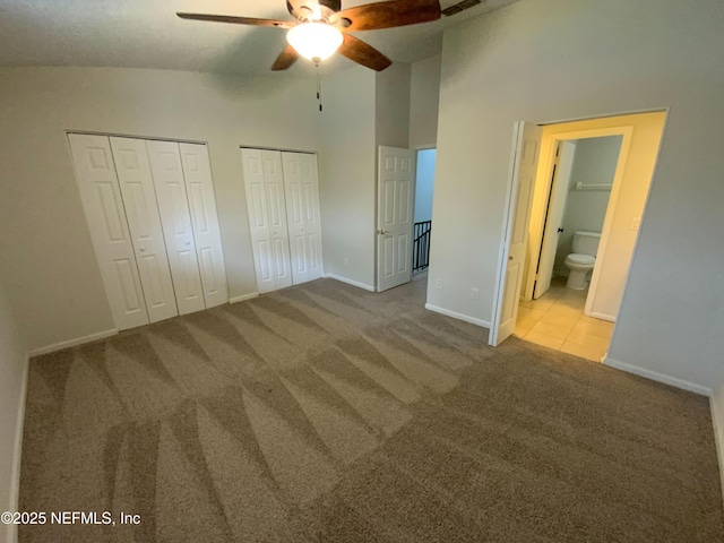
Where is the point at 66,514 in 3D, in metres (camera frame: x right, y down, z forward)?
(-1.42, 1.17, 1.39)

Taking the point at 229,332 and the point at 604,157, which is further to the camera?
the point at 604,157

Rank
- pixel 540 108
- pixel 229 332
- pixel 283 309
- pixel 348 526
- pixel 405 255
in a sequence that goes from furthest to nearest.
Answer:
pixel 405 255 → pixel 283 309 → pixel 229 332 → pixel 540 108 → pixel 348 526

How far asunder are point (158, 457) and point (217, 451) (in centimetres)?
32

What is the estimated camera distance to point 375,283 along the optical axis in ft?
13.6

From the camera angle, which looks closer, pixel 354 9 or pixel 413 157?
pixel 354 9

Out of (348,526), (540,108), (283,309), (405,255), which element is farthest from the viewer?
(405,255)

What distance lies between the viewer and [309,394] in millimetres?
2152

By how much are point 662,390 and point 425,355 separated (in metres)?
1.72

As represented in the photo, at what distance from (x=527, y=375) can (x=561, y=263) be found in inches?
128

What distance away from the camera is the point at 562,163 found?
364 cm

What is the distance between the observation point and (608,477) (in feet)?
5.02

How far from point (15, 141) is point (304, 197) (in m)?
2.80

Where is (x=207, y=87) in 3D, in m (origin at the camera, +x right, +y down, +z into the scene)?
(-1.70, -2.03, 3.20)

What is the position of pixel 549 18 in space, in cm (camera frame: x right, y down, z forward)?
(145, -196, 224)

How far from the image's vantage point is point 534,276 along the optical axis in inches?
150

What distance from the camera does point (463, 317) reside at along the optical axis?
129 inches

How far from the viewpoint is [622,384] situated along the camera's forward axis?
2230 mm

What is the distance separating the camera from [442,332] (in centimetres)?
303

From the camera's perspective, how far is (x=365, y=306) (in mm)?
3688

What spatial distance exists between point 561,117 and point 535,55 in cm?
55

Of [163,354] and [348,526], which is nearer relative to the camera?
[348,526]

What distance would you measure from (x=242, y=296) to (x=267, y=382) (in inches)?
76.6
